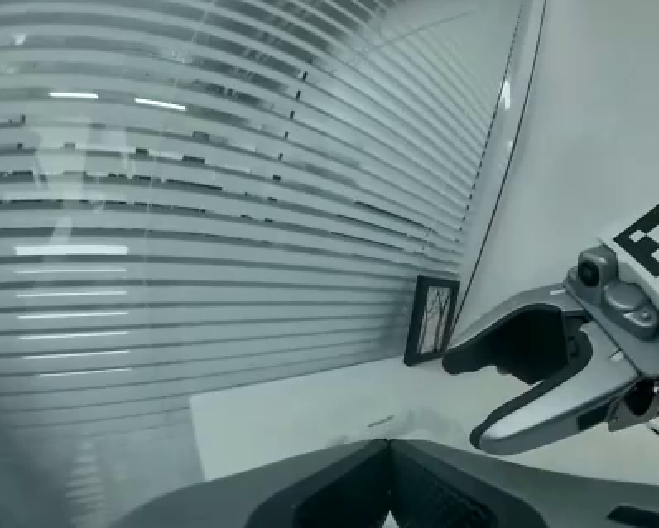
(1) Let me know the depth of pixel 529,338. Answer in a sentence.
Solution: The camera's distance to pixel 529,338 comes out to 15.0 cm.
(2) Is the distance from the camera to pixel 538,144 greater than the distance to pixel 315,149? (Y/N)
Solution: Y.
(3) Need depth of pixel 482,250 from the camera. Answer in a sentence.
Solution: The camera's distance to pixel 482,250 comes out to 49.1 cm.
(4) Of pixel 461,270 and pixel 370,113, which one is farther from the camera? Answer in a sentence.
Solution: Comparing pixel 370,113 with pixel 461,270, the object at greater depth is pixel 461,270.
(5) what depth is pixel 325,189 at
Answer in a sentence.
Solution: Pixel 325,189 has a depth from the camera of 31.2 cm.
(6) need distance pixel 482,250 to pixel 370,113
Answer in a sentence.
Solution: Measured point to point, pixel 482,250 and pixel 370,113 are 37.5 cm apart.
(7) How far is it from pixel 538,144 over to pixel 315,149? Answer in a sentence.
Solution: The estimated distance from pixel 315,149 to pixel 538,144 is 50.5 cm.
